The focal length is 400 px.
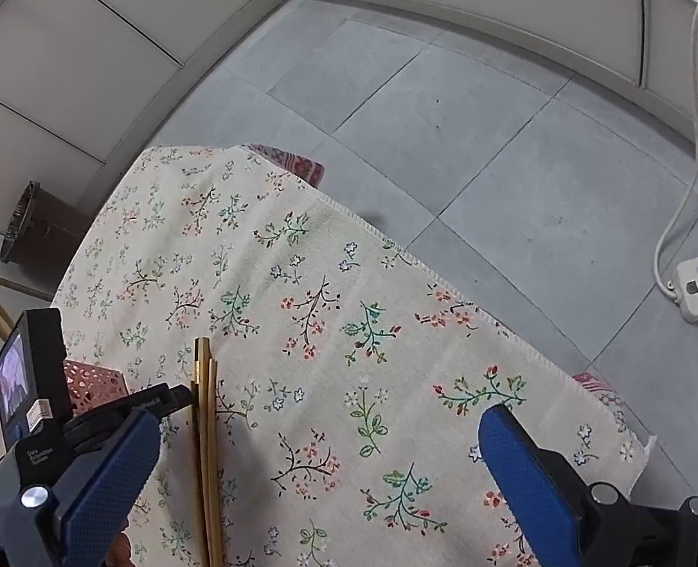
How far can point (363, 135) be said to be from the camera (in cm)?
69.2

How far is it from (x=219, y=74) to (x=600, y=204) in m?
1.10

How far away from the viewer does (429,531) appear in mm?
197

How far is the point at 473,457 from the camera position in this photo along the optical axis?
0.20 m

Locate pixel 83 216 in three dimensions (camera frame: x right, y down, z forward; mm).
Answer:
(-805, -215, 1002)

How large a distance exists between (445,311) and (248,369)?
158 millimetres

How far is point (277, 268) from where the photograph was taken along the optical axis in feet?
1.03

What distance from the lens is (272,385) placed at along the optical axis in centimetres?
28.1

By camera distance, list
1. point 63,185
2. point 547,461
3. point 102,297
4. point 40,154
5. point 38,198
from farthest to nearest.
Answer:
point 63,185, point 40,154, point 38,198, point 102,297, point 547,461

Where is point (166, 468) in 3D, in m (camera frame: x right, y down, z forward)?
(-0.166, 0.169, 0.307)

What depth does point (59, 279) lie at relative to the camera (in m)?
0.96

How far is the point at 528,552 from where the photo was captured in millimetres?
166

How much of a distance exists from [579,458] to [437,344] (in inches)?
4.37

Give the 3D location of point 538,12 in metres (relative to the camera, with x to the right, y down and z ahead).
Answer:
(0.284, -0.396, 0.429)

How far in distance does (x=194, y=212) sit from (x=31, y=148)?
3.219 feet

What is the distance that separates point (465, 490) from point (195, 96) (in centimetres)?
126.5

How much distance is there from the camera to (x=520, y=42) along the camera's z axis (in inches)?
21.48

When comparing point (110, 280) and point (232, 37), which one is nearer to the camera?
point (110, 280)

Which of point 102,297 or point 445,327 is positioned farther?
point 102,297

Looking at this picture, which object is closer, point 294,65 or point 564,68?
point 564,68

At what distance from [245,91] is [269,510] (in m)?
1.00

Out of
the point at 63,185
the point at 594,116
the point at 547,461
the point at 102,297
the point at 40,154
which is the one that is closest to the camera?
the point at 547,461

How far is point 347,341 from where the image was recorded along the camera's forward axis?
0.869ft
